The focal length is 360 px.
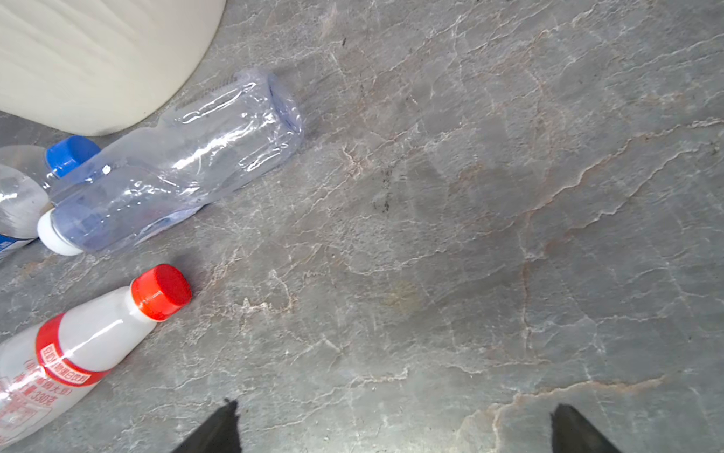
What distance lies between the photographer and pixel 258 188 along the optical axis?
0.836 feet

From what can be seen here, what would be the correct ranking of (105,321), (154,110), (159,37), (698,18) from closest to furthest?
1. (698,18)
2. (105,321)
3. (159,37)
4. (154,110)

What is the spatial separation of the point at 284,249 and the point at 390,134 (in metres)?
0.097

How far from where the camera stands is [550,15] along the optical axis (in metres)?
0.203

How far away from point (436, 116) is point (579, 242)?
0.345ft

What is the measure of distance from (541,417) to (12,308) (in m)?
0.396

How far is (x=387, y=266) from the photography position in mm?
214

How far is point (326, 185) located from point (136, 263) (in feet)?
0.515

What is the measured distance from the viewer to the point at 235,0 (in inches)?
11.51

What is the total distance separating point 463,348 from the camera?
19.2 centimetres

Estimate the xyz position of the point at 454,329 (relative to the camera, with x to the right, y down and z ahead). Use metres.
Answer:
(0.051, 0.052, 0.194)

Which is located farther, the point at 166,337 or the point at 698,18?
the point at 166,337

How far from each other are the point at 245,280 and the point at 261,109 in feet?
0.344

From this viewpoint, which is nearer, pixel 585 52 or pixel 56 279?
pixel 585 52

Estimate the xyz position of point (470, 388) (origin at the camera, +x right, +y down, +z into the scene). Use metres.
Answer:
(0.057, 0.079, 0.187)

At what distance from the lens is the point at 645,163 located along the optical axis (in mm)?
173

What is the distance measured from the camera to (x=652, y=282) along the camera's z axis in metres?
0.165

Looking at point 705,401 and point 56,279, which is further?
point 56,279

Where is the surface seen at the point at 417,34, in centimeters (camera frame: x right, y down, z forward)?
(3.7, -11.7, 23.1)

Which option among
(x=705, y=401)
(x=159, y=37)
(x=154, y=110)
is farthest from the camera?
(x=154, y=110)

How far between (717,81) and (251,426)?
0.312 meters

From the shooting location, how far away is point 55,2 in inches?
8.31

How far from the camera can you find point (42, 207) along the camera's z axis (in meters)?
0.281
